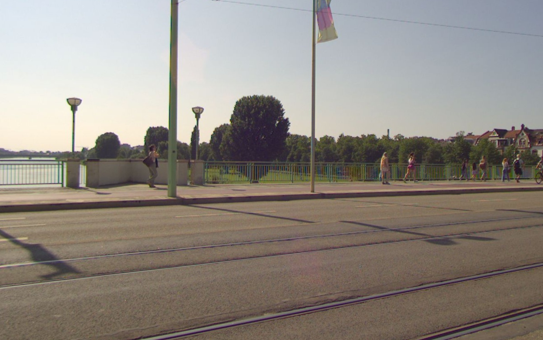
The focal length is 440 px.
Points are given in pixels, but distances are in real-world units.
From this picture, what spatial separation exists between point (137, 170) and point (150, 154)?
2.59m

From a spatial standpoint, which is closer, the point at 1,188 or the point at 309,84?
the point at 1,188

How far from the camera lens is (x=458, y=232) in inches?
326

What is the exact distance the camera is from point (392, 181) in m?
23.5

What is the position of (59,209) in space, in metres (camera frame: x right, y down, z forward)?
(-5.85, 1.03, 12.12)

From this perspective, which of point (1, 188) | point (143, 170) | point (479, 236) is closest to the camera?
point (479, 236)

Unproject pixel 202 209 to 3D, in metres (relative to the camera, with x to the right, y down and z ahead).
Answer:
(-1.91, 1.04, 12.33)

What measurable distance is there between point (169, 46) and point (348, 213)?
8307mm

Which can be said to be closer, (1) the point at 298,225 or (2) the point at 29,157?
(1) the point at 298,225

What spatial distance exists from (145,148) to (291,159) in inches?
318

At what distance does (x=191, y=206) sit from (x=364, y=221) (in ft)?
18.3

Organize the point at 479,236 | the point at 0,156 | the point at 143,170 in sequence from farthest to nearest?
the point at 143,170 > the point at 0,156 > the point at 479,236

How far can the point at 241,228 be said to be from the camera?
27.1 ft

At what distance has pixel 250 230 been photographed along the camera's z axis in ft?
26.4

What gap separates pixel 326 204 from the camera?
13750 mm

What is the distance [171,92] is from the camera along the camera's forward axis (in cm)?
1506

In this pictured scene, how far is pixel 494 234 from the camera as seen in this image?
8095 mm

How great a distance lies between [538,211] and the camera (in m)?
11.7

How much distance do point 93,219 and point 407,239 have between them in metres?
6.80

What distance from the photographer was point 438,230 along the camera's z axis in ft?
28.0

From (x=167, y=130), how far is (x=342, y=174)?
1280 centimetres

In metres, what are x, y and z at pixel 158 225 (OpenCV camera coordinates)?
(-2.35, 1.10, 9.24)

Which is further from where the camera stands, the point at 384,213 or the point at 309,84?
the point at 309,84
